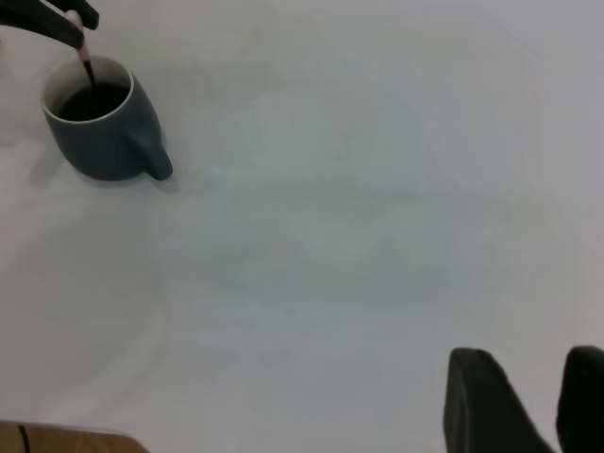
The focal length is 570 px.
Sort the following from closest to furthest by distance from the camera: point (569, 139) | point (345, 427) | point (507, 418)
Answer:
point (507, 418) → point (345, 427) → point (569, 139)

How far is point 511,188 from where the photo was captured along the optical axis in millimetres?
585

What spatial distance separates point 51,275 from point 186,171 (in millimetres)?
162

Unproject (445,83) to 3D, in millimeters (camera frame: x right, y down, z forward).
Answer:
(169, -168, 656)

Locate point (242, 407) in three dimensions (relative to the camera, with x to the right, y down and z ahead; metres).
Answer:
(-0.045, 0.144, 0.472)

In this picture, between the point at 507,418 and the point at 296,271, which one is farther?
the point at 296,271

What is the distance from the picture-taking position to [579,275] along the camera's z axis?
0.537 meters

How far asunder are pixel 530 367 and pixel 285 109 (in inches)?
14.04

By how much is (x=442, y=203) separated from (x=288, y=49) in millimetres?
265

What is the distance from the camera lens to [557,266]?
1.775 feet

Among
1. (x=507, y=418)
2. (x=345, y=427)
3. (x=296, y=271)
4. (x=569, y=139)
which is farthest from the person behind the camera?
(x=569, y=139)

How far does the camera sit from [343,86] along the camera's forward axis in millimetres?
652

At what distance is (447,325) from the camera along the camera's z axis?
51.0cm

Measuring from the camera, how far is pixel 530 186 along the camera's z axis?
0.587 meters

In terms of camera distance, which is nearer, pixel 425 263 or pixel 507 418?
pixel 507 418

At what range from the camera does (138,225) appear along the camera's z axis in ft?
1.829

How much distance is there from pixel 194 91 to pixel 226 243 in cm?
20.1

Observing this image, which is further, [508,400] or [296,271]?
[296,271]

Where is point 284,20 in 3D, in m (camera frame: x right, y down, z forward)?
(-0.015, -0.258, 0.705)

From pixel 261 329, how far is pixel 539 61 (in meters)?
0.456

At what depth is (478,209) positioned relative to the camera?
57.1cm

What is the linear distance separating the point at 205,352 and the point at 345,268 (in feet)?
0.488

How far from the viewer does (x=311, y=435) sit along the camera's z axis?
0.461 metres
